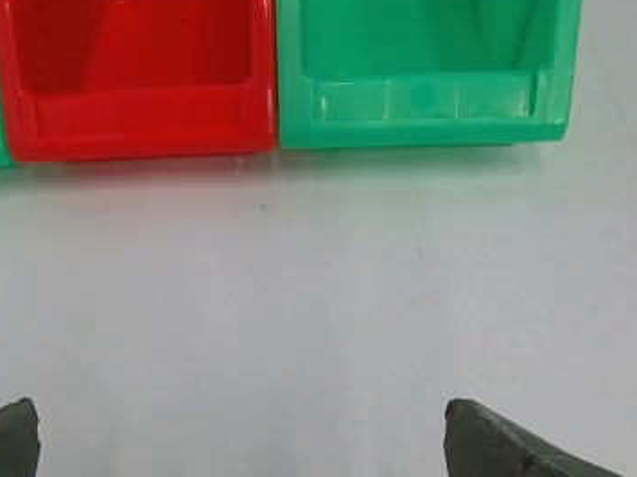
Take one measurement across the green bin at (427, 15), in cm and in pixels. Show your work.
True size ~ 12.1 cm
Edges: (279, 26), (578, 26)
Size in the image = 578 - 279 = 299 px
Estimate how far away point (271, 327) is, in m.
0.277
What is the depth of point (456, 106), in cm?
28.6
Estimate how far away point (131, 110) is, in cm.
29.4
